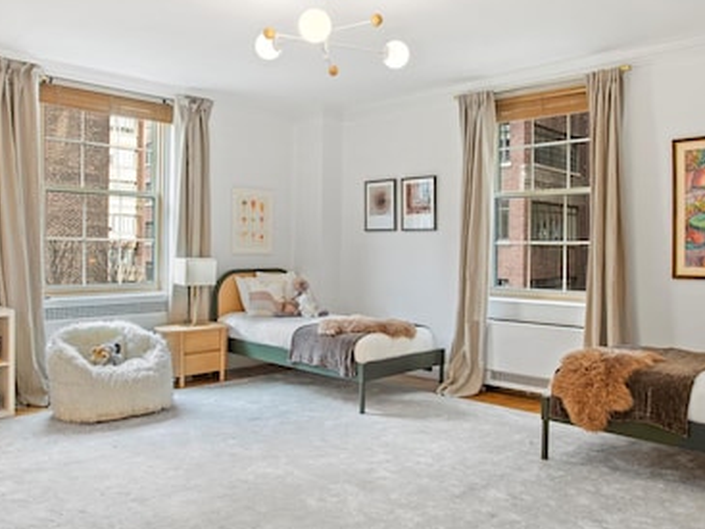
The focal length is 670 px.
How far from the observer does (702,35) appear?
14.5 ft

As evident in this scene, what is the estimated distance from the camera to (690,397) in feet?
11.0

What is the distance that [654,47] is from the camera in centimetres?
465

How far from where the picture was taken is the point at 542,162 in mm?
5560

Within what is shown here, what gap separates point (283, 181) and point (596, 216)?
131 inches

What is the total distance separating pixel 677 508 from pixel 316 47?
145 inches

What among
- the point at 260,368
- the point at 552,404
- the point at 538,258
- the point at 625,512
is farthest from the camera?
the point at 260,368

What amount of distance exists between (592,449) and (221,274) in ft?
12.5

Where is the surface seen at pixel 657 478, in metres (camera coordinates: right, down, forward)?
(1.60, 1.11, 3.53)

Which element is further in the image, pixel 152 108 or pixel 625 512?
pixel 152 108

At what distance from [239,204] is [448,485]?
3.99m

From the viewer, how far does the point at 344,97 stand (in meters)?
6.44

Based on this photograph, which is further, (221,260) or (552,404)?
(221,260)

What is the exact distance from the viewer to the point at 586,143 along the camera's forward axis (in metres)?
5.27

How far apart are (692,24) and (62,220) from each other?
4951 millimetres

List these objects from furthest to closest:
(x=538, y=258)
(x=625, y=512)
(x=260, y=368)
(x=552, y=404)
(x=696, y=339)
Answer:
(x=260, y=368) > (x=538, y=258) > (x=696, y=339) > (x=552, y=404) > (x=625, y=512)

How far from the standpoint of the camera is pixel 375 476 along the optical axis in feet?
11.7

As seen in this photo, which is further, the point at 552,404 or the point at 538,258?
the point at 538,258

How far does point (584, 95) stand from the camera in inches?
203

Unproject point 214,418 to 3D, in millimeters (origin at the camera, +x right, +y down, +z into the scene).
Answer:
(-961, 1065, 4686)

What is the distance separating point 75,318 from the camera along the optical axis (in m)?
5.54

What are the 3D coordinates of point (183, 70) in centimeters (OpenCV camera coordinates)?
(-140, -161, 551)

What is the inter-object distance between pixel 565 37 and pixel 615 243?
1.49m
